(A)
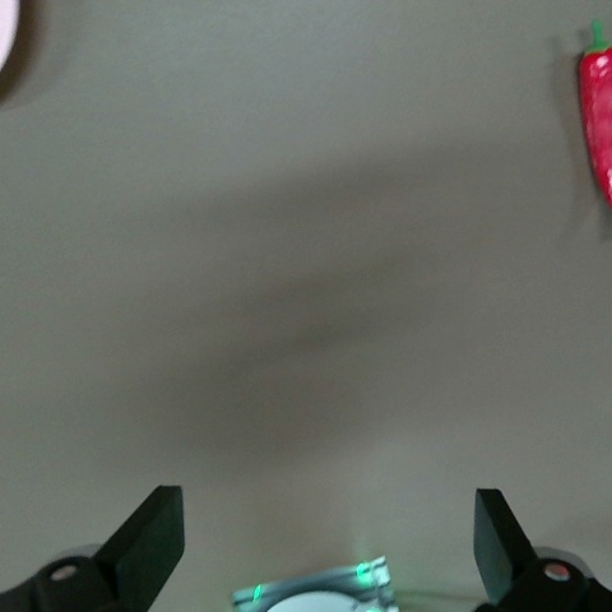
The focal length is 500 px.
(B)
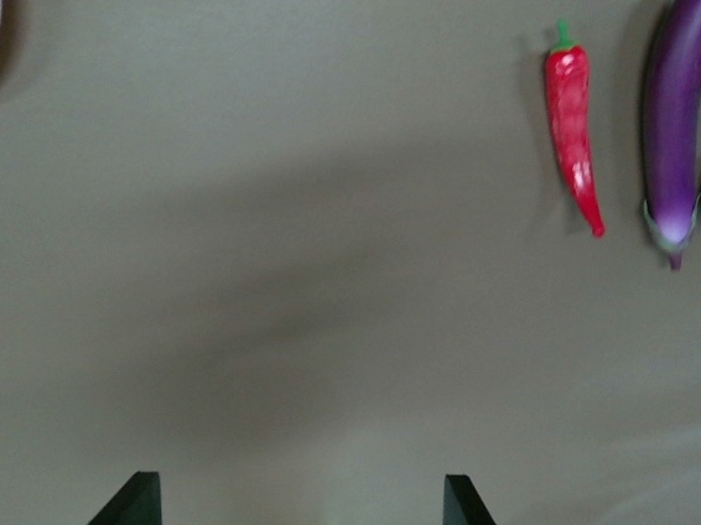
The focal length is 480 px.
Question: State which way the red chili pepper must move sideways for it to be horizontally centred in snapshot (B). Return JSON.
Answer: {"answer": "left"}

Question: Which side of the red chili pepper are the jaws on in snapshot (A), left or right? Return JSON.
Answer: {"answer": "left"}

